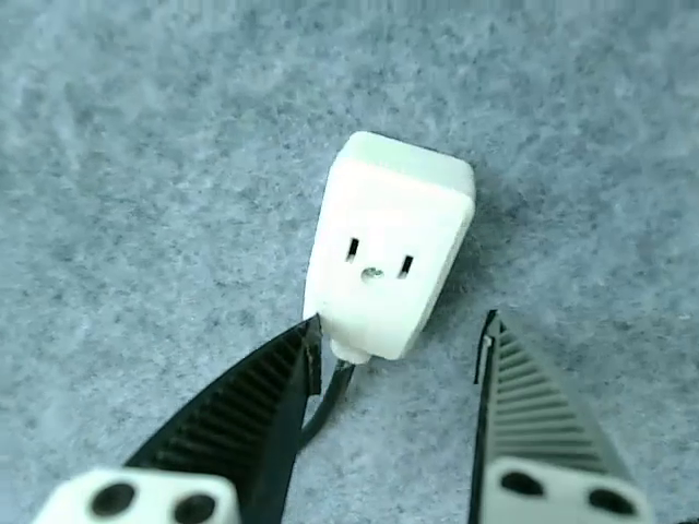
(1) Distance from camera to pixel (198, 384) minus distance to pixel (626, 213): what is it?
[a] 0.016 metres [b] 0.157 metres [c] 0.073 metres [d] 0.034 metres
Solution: d
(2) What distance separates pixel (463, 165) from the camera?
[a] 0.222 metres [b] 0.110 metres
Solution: b
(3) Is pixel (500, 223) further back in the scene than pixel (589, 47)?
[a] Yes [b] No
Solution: a
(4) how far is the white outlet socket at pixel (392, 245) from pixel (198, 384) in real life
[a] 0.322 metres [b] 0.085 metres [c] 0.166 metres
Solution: b
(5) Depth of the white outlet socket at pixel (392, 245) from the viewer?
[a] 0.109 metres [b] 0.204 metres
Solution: a
